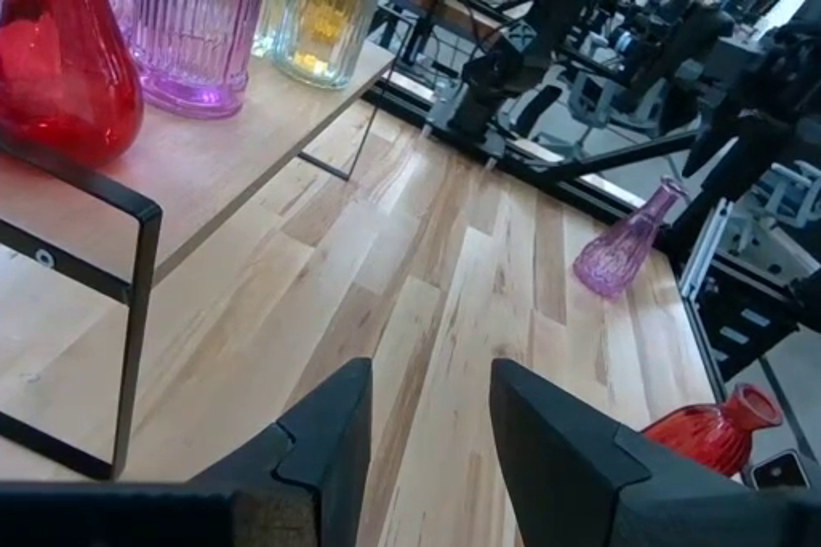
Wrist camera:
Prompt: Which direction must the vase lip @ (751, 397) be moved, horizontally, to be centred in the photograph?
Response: Left.

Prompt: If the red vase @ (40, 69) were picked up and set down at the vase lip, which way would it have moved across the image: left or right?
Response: Right.

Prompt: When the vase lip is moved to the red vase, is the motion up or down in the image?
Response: Up.

